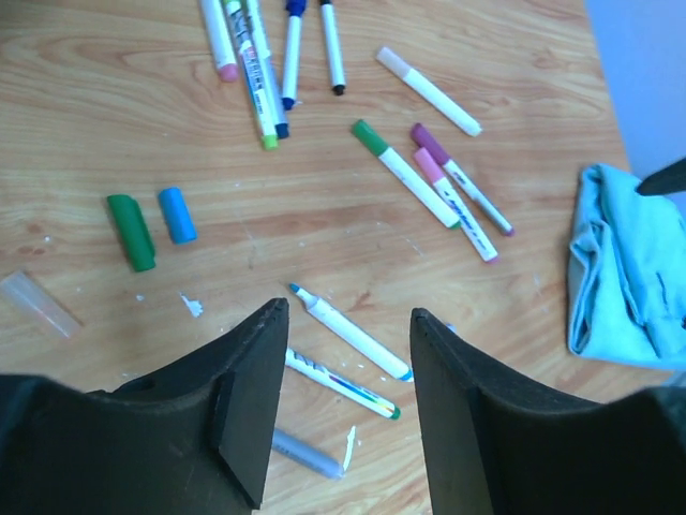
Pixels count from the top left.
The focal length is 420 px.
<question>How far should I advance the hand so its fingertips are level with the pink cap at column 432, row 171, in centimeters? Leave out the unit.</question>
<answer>20.4</answer>
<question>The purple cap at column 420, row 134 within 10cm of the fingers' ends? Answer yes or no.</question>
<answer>No</answer>
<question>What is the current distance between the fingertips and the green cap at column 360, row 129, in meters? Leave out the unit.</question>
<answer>0.206</answer>
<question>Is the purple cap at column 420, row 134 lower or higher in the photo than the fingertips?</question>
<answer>Higher</answer>
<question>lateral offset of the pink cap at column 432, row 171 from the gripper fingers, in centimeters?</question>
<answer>right 6.6</answer>
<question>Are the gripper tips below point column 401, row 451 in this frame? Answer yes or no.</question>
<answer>No</answer>
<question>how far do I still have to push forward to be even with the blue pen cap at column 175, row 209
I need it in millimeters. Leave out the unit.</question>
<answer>87</answer>
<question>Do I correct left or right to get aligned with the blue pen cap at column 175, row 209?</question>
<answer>left</answer>
